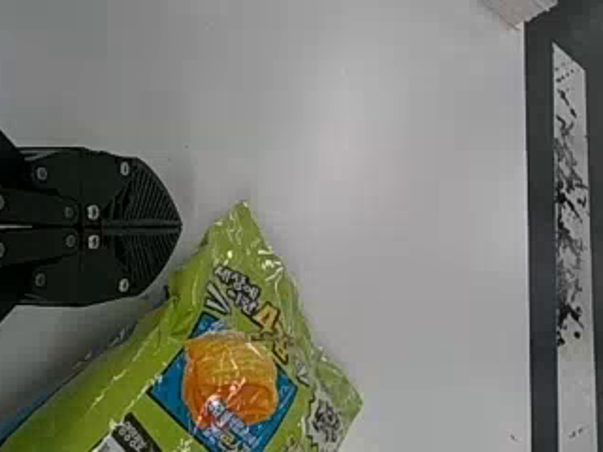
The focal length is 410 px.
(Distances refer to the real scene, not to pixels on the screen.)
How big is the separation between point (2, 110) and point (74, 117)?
0.030 m

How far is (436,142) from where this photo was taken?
1.208ft

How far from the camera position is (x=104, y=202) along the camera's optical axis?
18.0cm

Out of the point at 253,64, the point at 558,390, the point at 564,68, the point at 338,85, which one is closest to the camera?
the point at 253,64

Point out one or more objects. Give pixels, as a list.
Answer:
- green bag (227, 283)

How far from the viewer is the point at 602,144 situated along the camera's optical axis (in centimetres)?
250.3

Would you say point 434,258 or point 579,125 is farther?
point 579,125

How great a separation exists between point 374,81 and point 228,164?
0.153 m

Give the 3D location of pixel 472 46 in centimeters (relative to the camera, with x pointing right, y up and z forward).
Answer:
(17.6, 18.6, 41.9)

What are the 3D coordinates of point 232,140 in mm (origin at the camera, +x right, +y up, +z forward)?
(-43, 54, 256)

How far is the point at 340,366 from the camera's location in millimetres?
283

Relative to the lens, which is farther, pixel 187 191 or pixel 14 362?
pixel 187 191

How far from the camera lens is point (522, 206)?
43.5cm

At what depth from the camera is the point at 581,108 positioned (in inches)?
94.03

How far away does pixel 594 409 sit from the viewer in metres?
2.103

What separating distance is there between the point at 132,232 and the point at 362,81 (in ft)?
0.720

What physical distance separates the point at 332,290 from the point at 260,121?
125 millimetres

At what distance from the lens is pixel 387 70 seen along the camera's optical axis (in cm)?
34.2
